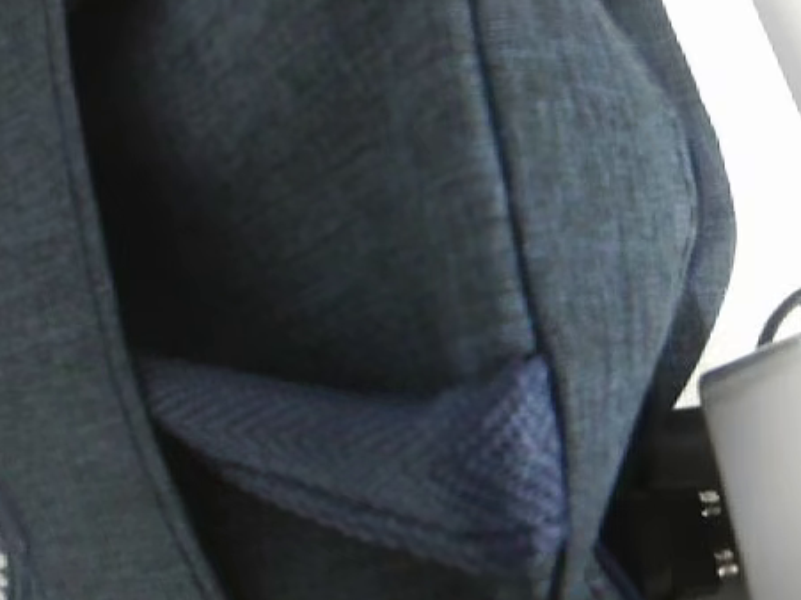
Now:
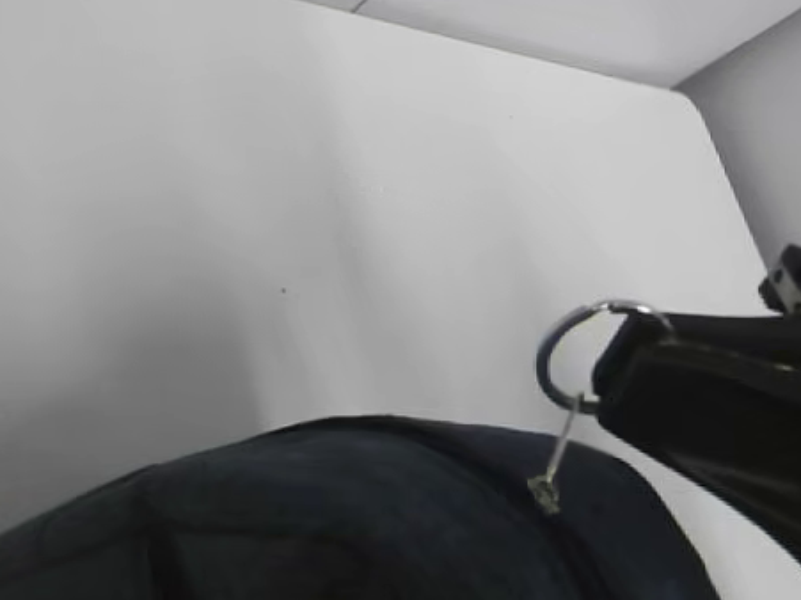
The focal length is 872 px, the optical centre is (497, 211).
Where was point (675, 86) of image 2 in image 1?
out of view
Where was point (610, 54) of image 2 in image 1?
out of view
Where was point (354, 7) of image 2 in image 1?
out of view
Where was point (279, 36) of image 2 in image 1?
out of view
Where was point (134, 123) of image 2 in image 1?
out of view
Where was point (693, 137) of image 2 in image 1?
out of view
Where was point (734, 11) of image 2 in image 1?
out of view
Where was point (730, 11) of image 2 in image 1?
out of view
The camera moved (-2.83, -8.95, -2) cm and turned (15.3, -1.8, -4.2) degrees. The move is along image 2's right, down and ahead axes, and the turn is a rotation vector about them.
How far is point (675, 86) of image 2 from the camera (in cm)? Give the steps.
In image 1: out of view, so can't triangulate
Depth by eye ≈ 89.8 cm
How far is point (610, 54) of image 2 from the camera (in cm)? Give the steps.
In image 1: out of view, so can't triangulate
Depth by eye ≈ 73.7 cm
